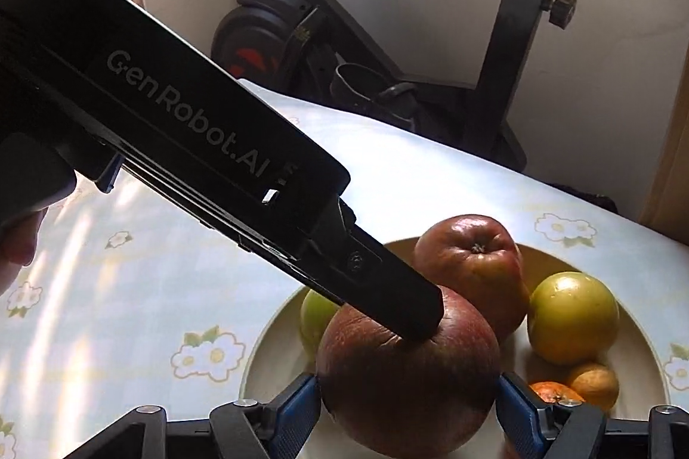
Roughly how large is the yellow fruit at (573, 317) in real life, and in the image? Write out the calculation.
Actual size ≈ 4.4 cm
Edges: (573, 271), (573, 365)
Size in pixels = 365 - 271 = 94 px
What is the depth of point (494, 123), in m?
0.709
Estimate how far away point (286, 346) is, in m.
0.215
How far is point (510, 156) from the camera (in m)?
0.766
